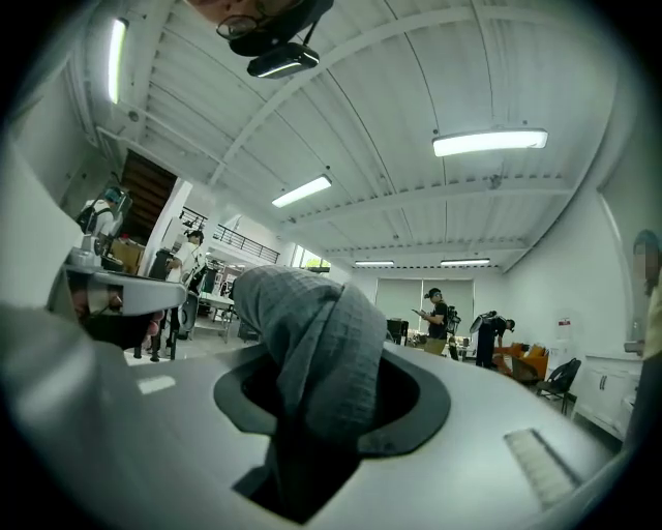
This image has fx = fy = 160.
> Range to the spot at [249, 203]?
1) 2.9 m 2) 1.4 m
1
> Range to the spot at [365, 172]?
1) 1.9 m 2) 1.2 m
1
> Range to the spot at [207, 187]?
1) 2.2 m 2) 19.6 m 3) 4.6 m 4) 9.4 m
1
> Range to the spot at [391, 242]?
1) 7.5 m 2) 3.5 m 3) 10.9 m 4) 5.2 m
2
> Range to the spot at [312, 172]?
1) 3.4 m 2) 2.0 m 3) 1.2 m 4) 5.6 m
2
